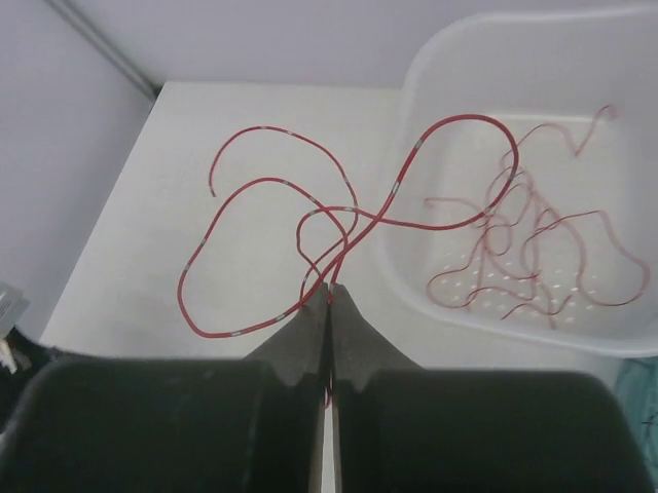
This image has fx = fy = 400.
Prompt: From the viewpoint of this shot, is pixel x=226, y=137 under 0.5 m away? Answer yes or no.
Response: No

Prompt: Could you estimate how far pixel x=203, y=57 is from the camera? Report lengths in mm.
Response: Approx. 719 mm

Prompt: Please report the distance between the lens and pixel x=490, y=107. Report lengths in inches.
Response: Approx. 21.7 in

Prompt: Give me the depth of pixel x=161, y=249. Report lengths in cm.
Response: Approx. 66.4 cm

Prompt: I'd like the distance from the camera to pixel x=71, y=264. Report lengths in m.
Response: Approx. 0.796 m

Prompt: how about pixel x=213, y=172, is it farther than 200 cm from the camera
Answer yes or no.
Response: No

